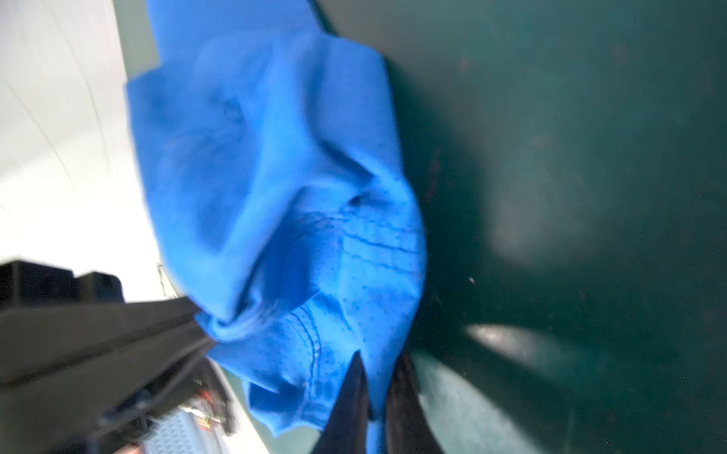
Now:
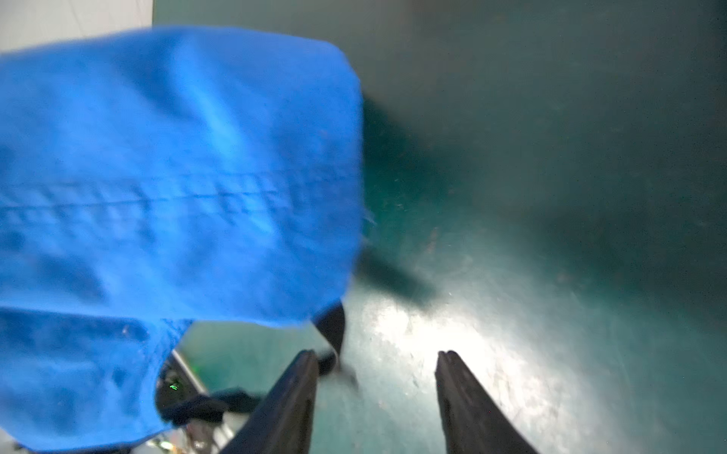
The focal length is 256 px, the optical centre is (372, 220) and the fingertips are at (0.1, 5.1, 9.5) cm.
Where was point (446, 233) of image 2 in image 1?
[453, 158]
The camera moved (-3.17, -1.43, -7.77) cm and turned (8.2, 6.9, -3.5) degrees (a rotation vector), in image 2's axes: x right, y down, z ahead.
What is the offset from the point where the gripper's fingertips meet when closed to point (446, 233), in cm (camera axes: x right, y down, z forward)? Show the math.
Same point in image 1: (453, 158)
Lens distortion: small
Without the rotation = (453, 158) rotated by (-8.2, -6.9, 3.5) degrees = (421, 201)
Shift in y = 201 - 233 = -32 px
Pixels from centre = 201 - 220 = -19 px
Depth = (focal length * move down - pixels from centre * move ahead) / shift = (256 * (-1.43) - (-19) * (-7.77)) / (-32) = (-366.08 - 147.63) / (-32) = -513.71 / (-32) = 16.1 cm
Right of the camera = (x - centre x) * depth / focal length = (446 - 372) * 16.1 / 256 = 4.7 cm
Down from the camera = (y - centre y) * depth / focal length = (233 - 220) * 16.1 / 256 = 0.8 cm
Offset = (right, down, depth) - fingertips = (4.7, 0.8, 16.1) - (0.1, 5.1, 9.5) = (4.6, -4.3, 6.6) cm
Would the fingertips close on that exact spot? no
